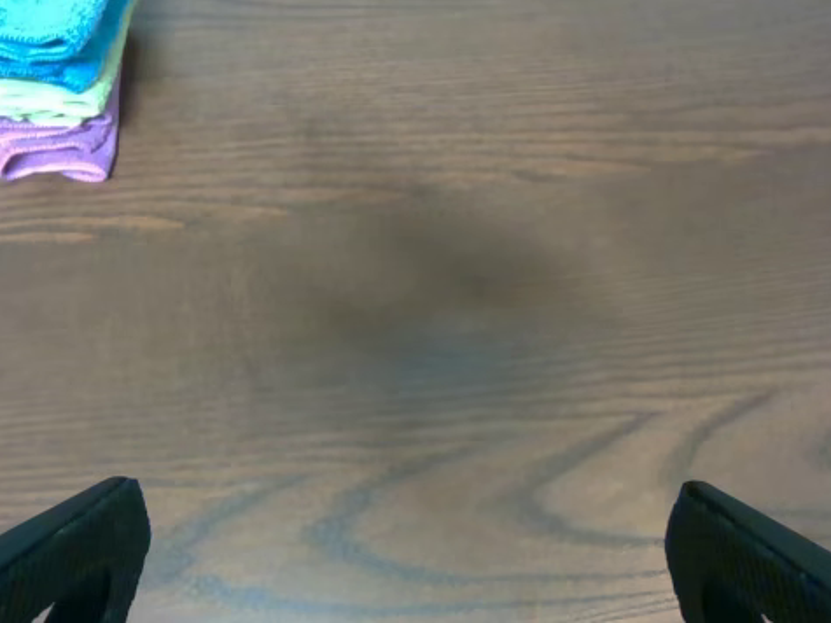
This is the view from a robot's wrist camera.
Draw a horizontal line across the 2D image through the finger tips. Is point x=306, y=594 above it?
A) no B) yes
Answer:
A) no
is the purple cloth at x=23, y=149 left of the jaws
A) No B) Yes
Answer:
B) Yes
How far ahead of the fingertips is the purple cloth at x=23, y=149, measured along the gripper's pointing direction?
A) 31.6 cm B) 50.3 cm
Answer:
A) 31.6 cm
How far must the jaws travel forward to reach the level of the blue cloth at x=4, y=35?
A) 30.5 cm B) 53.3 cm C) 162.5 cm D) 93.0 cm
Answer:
A) 30.5 cm
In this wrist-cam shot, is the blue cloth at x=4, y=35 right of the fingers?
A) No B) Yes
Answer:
A) No
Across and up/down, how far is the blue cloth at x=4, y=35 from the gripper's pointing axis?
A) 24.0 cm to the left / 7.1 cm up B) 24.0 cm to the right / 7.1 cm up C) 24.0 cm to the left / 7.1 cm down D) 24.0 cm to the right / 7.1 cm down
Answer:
A) 24.0 cm to the left / 7.1 cm up
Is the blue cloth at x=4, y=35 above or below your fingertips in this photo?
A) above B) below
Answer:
A) above
